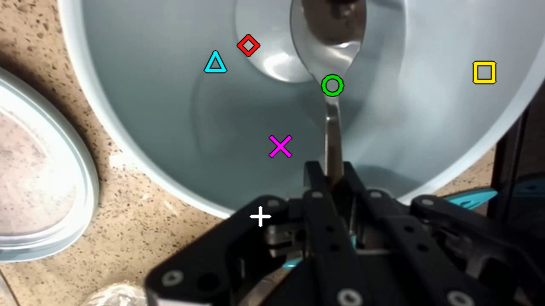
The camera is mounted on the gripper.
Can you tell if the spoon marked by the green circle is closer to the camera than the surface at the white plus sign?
No

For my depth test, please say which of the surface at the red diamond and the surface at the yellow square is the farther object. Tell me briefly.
It would be the surface at the red diamond.

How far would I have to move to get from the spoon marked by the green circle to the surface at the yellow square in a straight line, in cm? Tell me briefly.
Roughly 7.0 centimetres.

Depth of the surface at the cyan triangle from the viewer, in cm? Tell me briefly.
Somewhere near 18.0 centimetres.

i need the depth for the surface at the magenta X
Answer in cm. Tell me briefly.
19.7 centimetres or so.

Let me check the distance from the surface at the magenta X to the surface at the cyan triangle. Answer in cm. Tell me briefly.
Close to 6.4 centimetres.

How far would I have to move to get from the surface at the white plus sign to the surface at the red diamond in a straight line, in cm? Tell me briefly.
The distance is about 11.6 centimetres.

